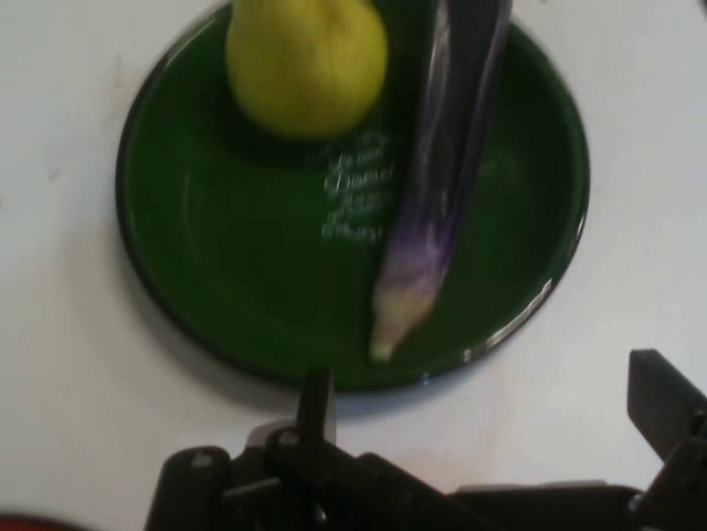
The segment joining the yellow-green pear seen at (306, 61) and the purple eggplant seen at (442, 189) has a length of 85 mm.
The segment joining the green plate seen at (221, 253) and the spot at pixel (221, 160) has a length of 54 mm.
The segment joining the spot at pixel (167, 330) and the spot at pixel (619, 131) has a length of 256 mm.
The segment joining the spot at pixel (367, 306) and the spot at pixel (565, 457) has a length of 110 mm.
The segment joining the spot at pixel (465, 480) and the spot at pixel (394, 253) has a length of 104 mm.
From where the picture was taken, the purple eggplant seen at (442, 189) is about 312 mm away.
